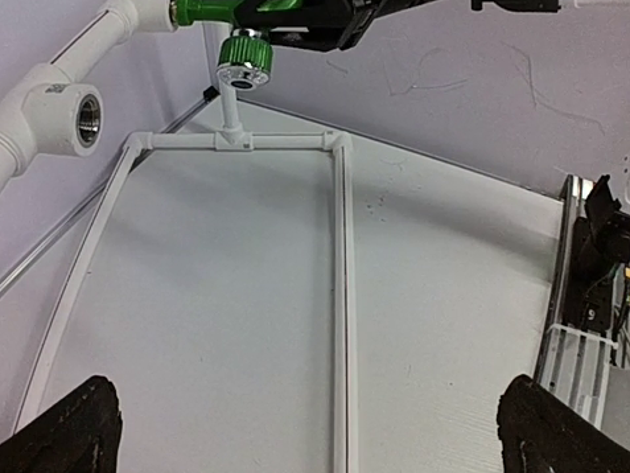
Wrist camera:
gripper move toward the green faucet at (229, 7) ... left by 0.063 metres; up by 0.065 metres; forward by 0.269 metres
